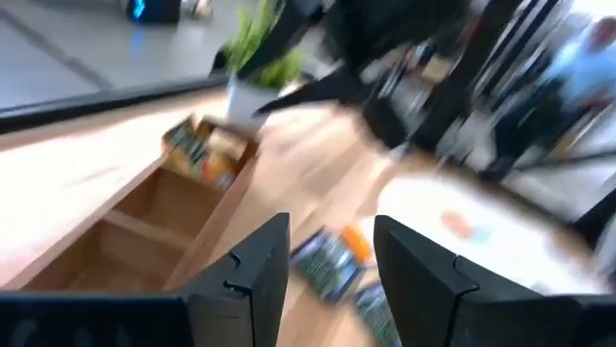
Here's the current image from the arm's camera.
**Suppose the fingertips of the gripper sit at the origin. Along the camera axes, x forward, y left, z up, where is the potted plant, in cm?**
(32.3, 8.6, 13.6)

**Compute the offset of the dark sachet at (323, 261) from the fingertips (where they meet when closed) in the camera frame, x forward, y left, z up, in cm.**
(21.6, -0.4, -7.0)

